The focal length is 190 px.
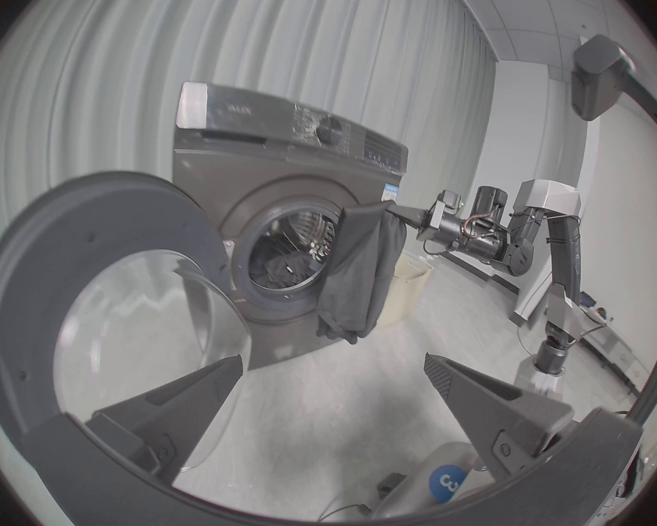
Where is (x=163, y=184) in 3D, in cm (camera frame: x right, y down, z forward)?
(-19.2, -9.0, 17.2)

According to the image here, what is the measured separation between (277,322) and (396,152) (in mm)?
633

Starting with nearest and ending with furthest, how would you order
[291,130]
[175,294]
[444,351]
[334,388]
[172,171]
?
[175,294]
[172,171]
[291,130]
[334,388]
[444,351]

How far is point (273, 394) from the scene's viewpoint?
604 mm

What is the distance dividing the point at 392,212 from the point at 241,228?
0.311m

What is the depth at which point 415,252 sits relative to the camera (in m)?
1.987

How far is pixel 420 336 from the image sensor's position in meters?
1.030

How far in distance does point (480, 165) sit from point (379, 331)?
7.610ft

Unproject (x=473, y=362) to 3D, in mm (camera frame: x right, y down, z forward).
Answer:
(845, 583, 885)

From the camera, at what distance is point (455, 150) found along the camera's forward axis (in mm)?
1471

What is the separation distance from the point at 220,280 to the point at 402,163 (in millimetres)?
575

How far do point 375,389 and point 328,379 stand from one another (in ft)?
0.657

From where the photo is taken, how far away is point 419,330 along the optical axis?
1.072 m

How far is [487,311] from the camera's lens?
1413 mm

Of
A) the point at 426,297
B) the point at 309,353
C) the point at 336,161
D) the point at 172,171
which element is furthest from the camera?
the point at 426,297

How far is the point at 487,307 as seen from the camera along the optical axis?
4.842 ft

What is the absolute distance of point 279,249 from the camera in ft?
2.669

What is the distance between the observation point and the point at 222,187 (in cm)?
32.9

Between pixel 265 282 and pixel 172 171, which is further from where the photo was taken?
pixel 265 282

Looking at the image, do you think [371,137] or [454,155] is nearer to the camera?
[371,137]

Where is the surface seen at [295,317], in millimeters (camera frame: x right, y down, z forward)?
(-110, 183, 628)

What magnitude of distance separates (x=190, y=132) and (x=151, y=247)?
0.224 m
